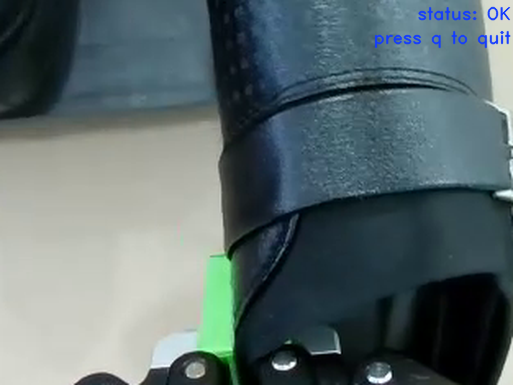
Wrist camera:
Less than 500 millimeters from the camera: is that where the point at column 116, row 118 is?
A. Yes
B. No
A
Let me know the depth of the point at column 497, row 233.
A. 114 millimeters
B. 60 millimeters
A
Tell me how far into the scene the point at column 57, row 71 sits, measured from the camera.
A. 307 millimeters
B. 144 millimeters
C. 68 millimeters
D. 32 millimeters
A
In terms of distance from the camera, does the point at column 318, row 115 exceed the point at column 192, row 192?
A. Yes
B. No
B
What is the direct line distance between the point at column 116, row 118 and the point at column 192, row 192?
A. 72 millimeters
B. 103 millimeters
A
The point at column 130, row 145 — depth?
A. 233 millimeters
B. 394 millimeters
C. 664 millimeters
B
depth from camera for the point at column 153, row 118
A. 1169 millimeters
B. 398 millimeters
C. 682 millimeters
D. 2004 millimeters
B
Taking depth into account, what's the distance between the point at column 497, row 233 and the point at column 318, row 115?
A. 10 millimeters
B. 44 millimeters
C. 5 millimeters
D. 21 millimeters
B
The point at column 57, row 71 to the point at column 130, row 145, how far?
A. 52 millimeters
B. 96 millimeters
B
